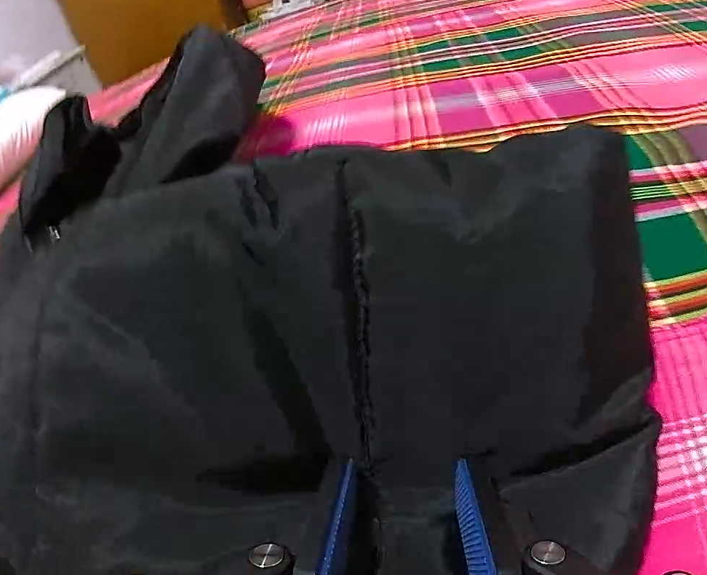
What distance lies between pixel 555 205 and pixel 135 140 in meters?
0.263

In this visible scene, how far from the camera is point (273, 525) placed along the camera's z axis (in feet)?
0.378

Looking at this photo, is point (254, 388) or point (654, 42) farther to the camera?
point (654, 42)

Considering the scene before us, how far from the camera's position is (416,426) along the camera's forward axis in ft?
0.394

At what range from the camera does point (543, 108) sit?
26.9 centimetres

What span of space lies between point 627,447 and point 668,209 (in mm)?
131

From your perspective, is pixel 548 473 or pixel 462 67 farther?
pixel 462 67

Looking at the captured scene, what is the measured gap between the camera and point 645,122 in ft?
0.735

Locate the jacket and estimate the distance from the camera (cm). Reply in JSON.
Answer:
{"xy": [260, 308], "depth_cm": 13.9}

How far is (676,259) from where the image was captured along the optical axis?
0.509ft

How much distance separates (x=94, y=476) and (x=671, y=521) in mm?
193

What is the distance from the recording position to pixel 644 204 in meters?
0.181

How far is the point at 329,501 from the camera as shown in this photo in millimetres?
90

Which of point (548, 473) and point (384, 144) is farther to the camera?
point (384, 144)

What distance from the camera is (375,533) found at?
10.7cm

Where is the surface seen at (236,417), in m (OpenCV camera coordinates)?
(-0.036, 0.038, 0.130)

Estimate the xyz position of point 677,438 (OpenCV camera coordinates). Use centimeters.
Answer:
(10.4, 4.5, 11.0)

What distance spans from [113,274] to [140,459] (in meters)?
0.065
